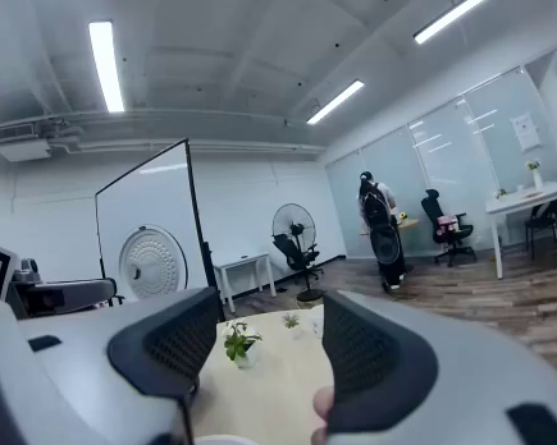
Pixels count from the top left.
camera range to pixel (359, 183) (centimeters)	392.8
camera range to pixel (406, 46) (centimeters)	219.1
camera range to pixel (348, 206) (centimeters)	427.0
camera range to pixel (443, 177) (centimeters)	252.5
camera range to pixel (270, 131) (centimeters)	396.2
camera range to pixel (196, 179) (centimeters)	326.5
